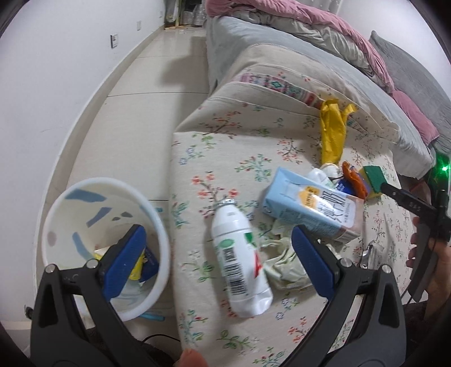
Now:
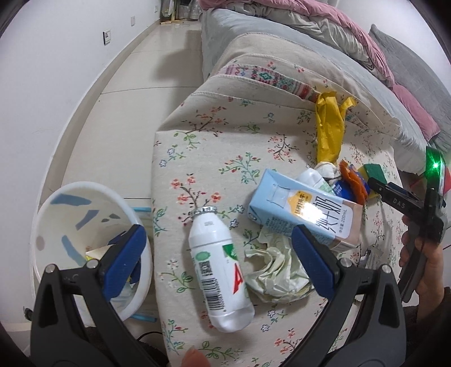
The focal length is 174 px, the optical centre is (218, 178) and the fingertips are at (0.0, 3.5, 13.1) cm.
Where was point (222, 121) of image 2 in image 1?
[236, 125]
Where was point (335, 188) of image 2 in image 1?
[338, 186]
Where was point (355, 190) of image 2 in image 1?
[356, 188]
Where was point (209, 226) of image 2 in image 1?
[231, 216]
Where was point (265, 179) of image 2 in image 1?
[278, 176]
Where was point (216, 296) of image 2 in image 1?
[240, 281]
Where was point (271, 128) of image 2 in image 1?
[280, 132]
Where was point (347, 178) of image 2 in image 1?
[349, 178]
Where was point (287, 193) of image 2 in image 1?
[298, 188]
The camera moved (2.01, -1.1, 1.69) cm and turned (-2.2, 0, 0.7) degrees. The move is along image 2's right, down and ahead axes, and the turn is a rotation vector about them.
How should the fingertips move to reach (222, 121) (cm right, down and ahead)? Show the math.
Same point in image 1: (236, 125)
Lens distortion: small
Without the rotation = (236, 125) rotated by (2.2, 0, -0.7) degrees = (236, 117)
Disparity in x = 236 - 222 = 14 px
Pixels from centre = 236 - 218 = 18 px
Depth = (focal length * move right - pixels from centre * move ahead) / disparity = (174 * 2.01 - 18 * 1.69) / 14 = (349.74 - 30.42) / 14 = 319.32 / 14 = 22.8 cm
Right of the camera ~ 0.5 cm
Down from the camera ~ -7.7 cm
From the fingertips = (right, down, depth) - fingertips = (0.5, -7.7, 22.8) - (0.0, 3.5, 13.1) = (0.5, -11.2, 9.7) cm
Between the fingers? no
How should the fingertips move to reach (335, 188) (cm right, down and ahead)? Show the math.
Same point in image 1: (338, 186)
Lens distortion: large, but it has little effect on this depth
Without the rotation = (338, 186) rotated by (2.2, 0, -0.7) degrees = (338, 178)
Disparity in y = 178 - 188 = -10 px
Pixels from centre = 178 - 178 = 0 px
Depth = (focal length * move down - pixels from centre * move ahead) / disparity = (174 * (-1.1) - 0 * 1.69) / (-10) = (-191.4 - 0) / (-10) = -191.4 / (-10) = 19.1 cm
Right of the camera ~ 15.4 cm
Down from the camera ~ 1.3 cm
From the fingertips = (right, down, depth) - fingertips = (15.4, 1.3, 19.1) - (0.0, 3.5, 13.1) = (15.4, -2.2, 6.0) cm
Between the fingers? no
